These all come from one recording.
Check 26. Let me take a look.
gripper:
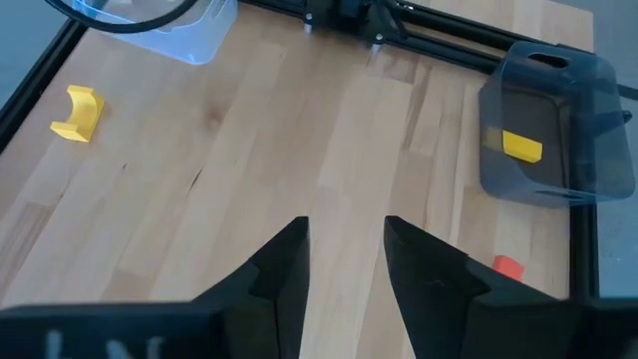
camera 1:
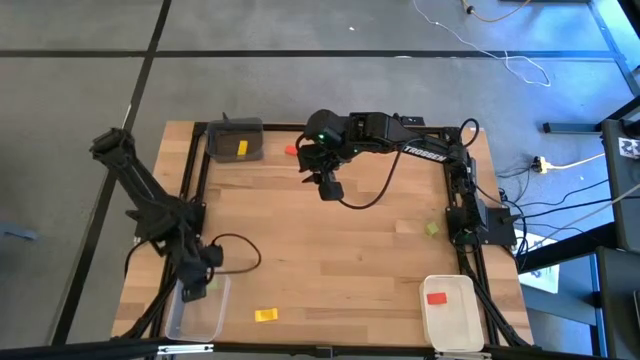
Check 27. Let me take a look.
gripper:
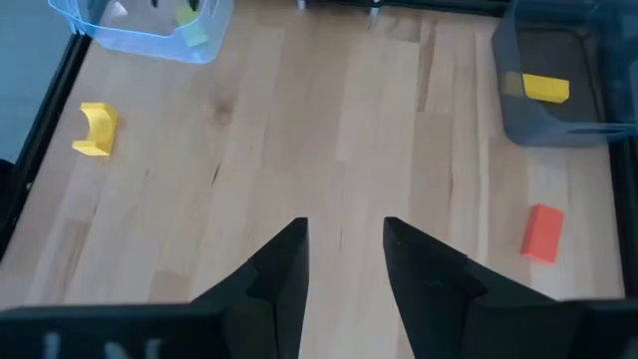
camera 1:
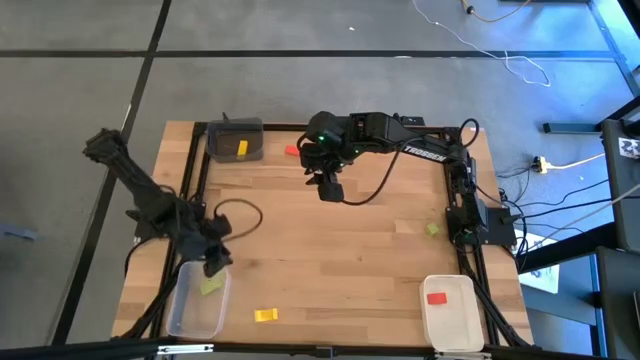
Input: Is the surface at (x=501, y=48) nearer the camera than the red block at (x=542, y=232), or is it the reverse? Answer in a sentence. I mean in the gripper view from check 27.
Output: The closer one is the red block at (x=542, y=232).
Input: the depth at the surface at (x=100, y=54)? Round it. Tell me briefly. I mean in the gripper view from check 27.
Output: 46 cm from the camera.
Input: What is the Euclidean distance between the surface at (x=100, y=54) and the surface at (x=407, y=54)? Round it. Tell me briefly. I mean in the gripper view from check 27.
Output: Roughly 44 cm in a straight line.
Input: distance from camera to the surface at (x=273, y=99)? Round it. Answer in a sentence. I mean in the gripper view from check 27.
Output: I'd estimate 43 cm.
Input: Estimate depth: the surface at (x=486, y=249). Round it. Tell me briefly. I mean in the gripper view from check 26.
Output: Roughly 40 cm from the viewpoint.
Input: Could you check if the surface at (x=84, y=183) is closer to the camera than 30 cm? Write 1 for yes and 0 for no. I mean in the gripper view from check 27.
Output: 0
